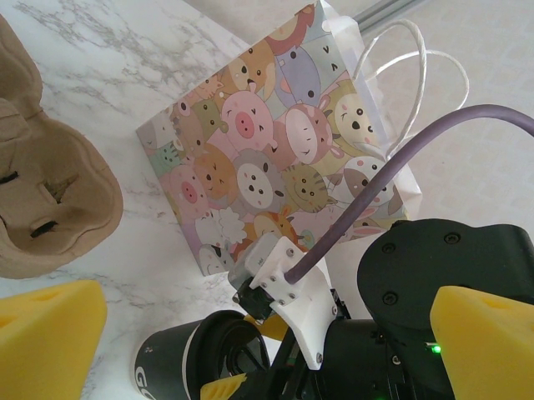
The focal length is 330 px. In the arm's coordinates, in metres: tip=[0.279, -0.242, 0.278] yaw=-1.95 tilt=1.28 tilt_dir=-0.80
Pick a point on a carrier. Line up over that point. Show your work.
Carrier: pixel (50, 209)
Going straight down, the gripper lands: left of the picture
Offset right in the picture ≈ -0.001 m
Offset up in the picture ≈ 0.106 m
Picture right, in the arm's axes = (cos(yaw), sin(yaw)) = (cos(-1.95), sin(-1.95)) = (-0.370, -0.929)
Picture up, in the arm's axes = (-sin(yaw), cos(yaw)) = (0.929, -0.370)
Move = offset right × picture right + offset up × picture up = -0.001 × (-0.370, -0.929) + 0.106 × (0.929, -0.370) = (0.099, -0.038) m
Goal = tip + move = (0.279, -0.242) + (0.099, -0.038) = (0.378, -0.280) m
Length of the move = √(0.099² + (-0.038)²) = 0.106 m
Lined up before the move (within 0.02 m)? 0.106 ≥ 0.02, so no
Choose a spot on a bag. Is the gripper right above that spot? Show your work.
Bag: pixel (275, 167)
Going straight down, the gripper lands: left of the picture
Offset right in the picture ≈ 0.132 m
Offset up in the picture ≈ 0.171 m
Picture right, in the arm's axes = (cos(yaw), sin(yaw)) = (cos(-1.95), sin(-1.95)) = (-0.370, -0.929)
Picture up, in the arm's axes = (-sin(yaw), cos(yaw)) = (0.929, -0.370)
Move = offset right × picture right + offset up × picture up = 0.132 × (-0.370, -0.929) + 0.171 × (0.929, -0.370) = (0.110, -0.186) m
Goal = tip + move = (0.279, -0.242) + (0.110, -0.186) = (0.389, -0.428) m
Length of the move = √(0.110² + (-0.186)²) = 0.216 m
Lined up (within 0.02 m)? 0.216 ≥ 0.02, so no
